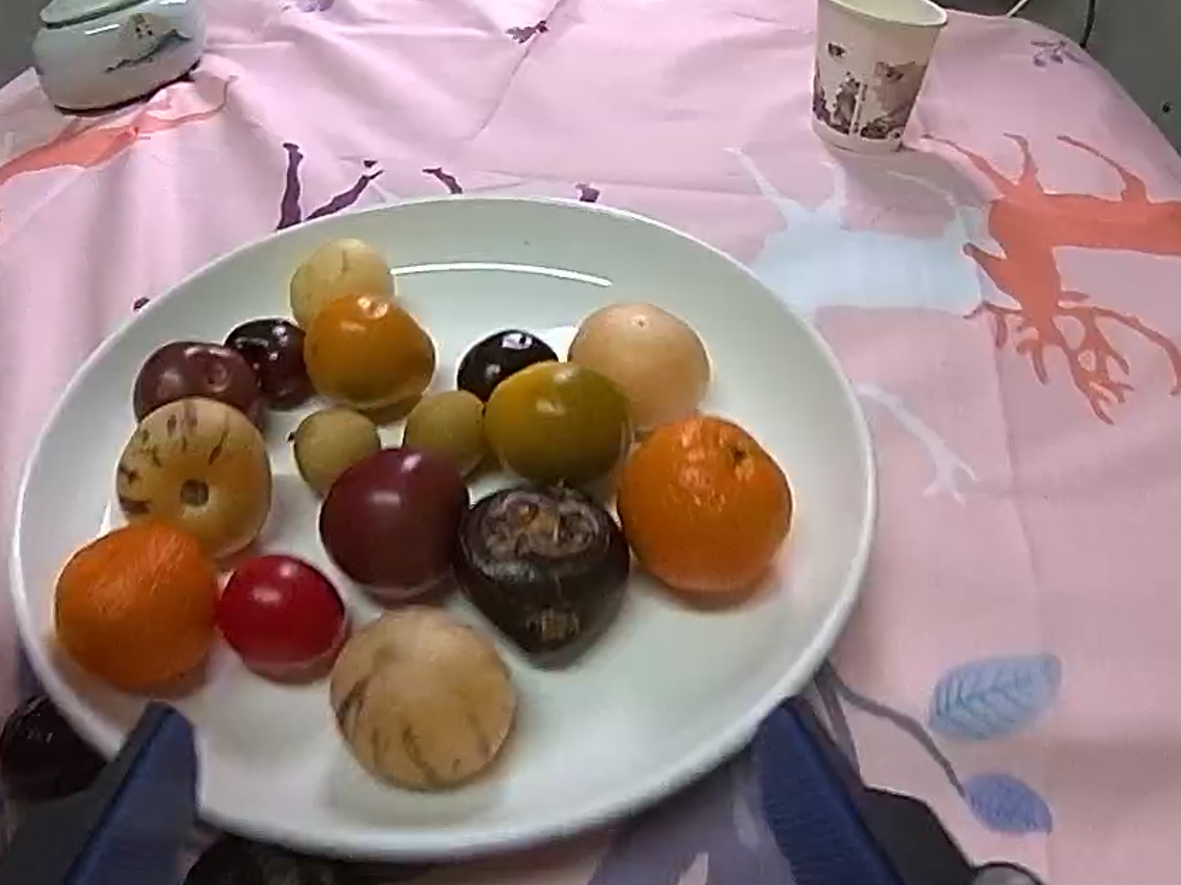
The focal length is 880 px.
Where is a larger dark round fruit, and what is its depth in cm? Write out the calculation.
Location: (388, 514)
Opposite edges: (375, 595), (405, 448)
Apparent size = sqrt((405 - 375)^2 + (595 - 448)^2) = 150 px
Actual size ≈ 3.9 cm
Depth = focal length * actual size / apparent size = 880 * 3.9 / 150 = 22.9 cm
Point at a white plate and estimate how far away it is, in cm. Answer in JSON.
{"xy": [672, 695], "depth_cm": 21.2}
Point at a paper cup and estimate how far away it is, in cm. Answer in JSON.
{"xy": [877, 34], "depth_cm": 35.9}
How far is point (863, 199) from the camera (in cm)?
37.1
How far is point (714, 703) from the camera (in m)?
0.199
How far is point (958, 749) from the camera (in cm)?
19.7
